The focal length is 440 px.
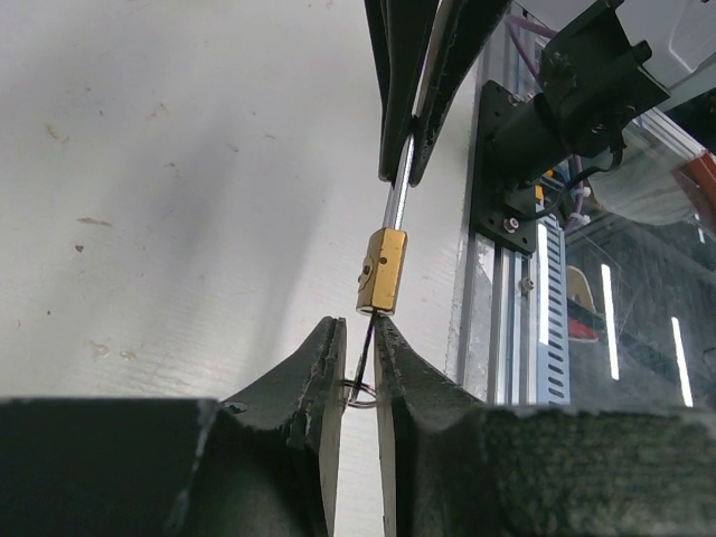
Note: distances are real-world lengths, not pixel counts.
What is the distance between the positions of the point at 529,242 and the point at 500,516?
393 mm

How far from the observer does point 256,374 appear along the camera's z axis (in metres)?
0.241

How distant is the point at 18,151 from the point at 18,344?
3.98 inches

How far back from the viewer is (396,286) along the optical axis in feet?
0.450

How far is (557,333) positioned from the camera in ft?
1.234

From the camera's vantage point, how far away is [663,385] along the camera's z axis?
0.429 meters

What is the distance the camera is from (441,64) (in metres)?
0.132

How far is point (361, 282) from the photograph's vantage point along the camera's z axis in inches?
5.67

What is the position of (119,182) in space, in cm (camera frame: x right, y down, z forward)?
(-13.3, -5.0, 24.2)

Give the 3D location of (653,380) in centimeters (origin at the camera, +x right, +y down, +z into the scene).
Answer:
(28.8, 10.5, 42.3)

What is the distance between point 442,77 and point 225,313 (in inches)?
6.69

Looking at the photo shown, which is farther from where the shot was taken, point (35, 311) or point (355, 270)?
point (355, 270)

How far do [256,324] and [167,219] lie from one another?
7.8 cm

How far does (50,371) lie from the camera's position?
19.7cm

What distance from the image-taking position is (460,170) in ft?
1.286

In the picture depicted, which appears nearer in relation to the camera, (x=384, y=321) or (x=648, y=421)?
(x=648, y=421)

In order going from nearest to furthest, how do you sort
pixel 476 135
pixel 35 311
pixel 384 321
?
1. pixel 384 321
2. pixel 35 311
3. pixel 476 135
